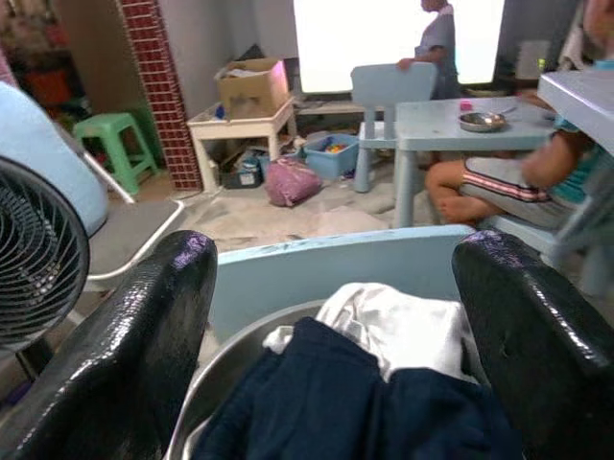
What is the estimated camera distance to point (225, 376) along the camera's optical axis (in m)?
0.444

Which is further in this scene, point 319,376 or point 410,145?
point 410,145

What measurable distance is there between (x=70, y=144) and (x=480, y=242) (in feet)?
4.376

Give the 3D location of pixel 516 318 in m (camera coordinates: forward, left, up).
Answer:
(0.074, -0.040, -0.017)

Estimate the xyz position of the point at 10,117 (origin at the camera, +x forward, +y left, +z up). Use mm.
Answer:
(995, 770, 290)

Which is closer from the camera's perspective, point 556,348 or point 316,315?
point 556,348

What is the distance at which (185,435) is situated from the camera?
37.4cm

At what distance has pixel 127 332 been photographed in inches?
2.38

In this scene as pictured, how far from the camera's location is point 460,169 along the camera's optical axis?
1261 mm

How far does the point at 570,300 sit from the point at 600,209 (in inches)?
47.61

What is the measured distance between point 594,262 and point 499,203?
1.218ft

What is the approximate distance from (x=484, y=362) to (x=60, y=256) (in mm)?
569

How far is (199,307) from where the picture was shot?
8.9 centimetres

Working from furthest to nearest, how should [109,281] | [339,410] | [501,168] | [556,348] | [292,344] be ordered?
[501,168]
[109,281]
[292,344]
[339,410]
[556,348]

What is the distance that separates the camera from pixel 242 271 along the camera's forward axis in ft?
1.682

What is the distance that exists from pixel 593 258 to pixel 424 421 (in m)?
1.230

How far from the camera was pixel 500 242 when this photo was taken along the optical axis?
90 millimetres

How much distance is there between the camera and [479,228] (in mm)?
1283

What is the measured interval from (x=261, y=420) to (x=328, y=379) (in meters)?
0.066

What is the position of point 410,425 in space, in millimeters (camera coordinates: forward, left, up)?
(292, -77, -148)

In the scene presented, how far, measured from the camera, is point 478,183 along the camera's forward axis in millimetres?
1207

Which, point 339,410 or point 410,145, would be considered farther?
point 410,145

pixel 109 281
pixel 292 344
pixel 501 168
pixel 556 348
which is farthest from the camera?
pixel 501 168
